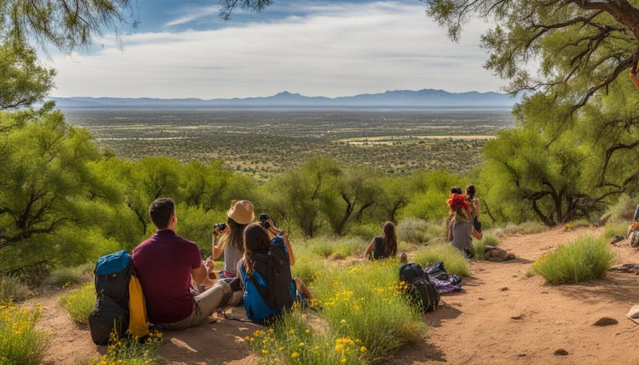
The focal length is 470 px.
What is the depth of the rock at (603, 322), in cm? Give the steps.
Endpoints: (592, 324), (617, 321)
Physical size ≈ 28.5 cm
Size in pixels = √((617 − 592)² + (324 − 321)²) = 25 px
Depth = focal length × physical size / size in pixels = 470 × 28.5 / 25 = 535.8 cm
